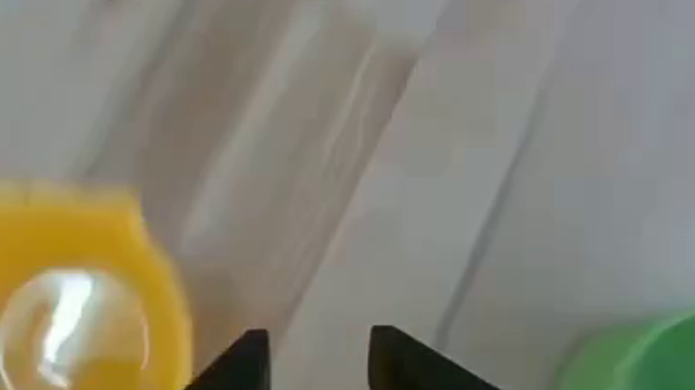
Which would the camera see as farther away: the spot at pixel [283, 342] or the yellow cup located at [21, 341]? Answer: the spot at pixel [283, 342]
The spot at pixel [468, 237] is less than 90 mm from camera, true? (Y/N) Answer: N
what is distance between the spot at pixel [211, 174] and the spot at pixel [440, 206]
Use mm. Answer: Roughly 76 mm in a straight line.
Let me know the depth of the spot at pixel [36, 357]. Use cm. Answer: Roughly 15.6 cm from the viewpoint.
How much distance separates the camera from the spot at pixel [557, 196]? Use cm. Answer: Around 21.4 cm.
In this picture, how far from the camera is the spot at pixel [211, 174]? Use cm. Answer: The camera is 18.9 cm from the spot at pixel [211, 174].
